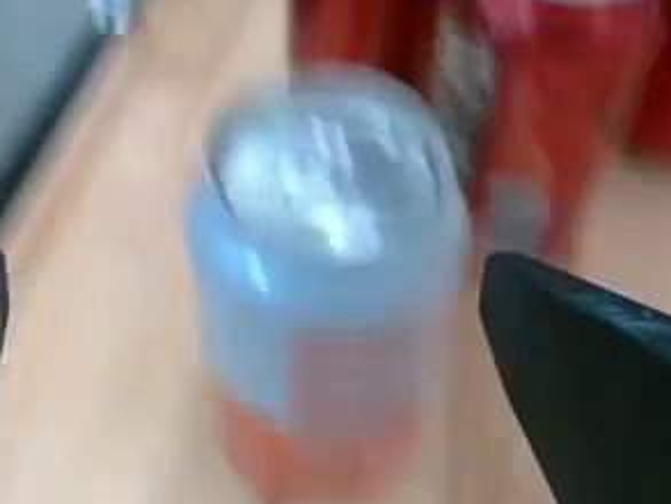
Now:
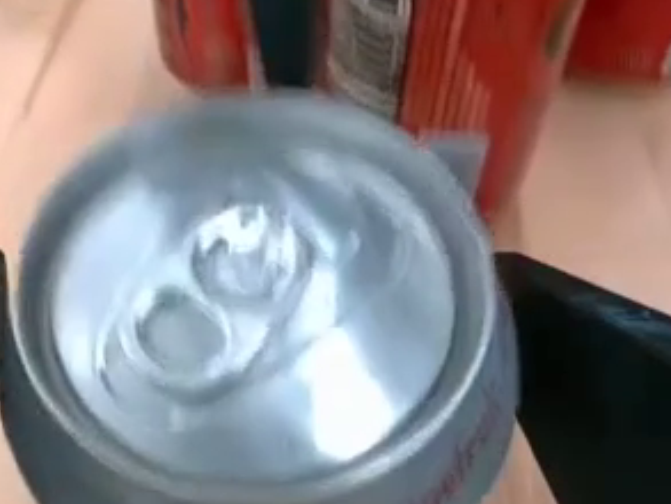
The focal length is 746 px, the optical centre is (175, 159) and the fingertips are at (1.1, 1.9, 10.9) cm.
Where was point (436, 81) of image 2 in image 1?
[511, 156]
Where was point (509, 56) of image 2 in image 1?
[570, 141]
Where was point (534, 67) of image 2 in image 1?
[591, 150]
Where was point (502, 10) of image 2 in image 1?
[564, 107]
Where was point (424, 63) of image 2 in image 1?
[502, 142]
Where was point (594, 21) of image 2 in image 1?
[654, 114]
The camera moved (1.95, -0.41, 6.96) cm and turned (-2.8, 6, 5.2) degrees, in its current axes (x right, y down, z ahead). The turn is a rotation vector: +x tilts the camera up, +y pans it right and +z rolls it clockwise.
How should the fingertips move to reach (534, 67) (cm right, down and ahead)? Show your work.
In image 1: (591, 150)
Lens distortion: small
Corrected for the turn = (591, 150) rotated by (2.8, -6, -5.2) degrees = (491, 82)
Parallax in x = 491 − 534 = -43 px
Pixels from centre = 491 − 175 = 316 px
Depth = (focal length × move right − pixels from centre × move ahead) / parallax = (746 × 1.95 − 316 × 6.96) / (-43) = (1454.7 − 2199.36) / (-43) = -744.66 / (-43) = 17.3 cm
Right of the camera = (x − centre x) × depth / focal length = (534 − 175) × 17.3 / 746 = 8.3 cm
Down from the camera = (y − centre y) × depth / focal length = (67 − 159) × 17.3 / 746 = -2.1 cm
Offset = (right, down, depth) − fingertips = (8.3, -2.1, 17.3) − (1.1, 1.9, 10.9) = (7.2, -4.0, 6.4) cm
Between the fingers? no
